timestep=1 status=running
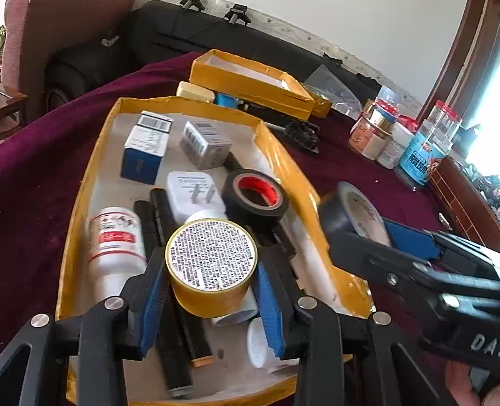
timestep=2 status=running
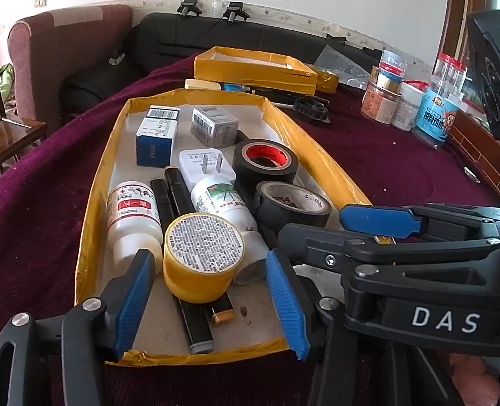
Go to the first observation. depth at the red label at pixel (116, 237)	13 centimetres
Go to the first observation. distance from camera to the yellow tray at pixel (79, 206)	13 centimetres
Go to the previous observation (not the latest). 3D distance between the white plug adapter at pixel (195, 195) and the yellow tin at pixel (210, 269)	11 centimetres
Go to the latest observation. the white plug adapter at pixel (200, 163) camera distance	21 centimetres
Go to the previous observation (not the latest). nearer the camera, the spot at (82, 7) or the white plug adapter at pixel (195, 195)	The white plug adapter at pixel (195, 195)
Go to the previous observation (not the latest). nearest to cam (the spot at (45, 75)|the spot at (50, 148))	The spot at (50, 148)
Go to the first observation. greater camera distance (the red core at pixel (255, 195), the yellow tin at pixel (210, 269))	The red core
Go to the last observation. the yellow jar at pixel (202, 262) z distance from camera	12 centimetres
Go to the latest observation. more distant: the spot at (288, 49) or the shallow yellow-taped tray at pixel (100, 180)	The spot at (288, 49)
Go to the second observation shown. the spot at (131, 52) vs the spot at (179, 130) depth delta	105 centimetres
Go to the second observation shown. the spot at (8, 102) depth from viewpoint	97 centimetres
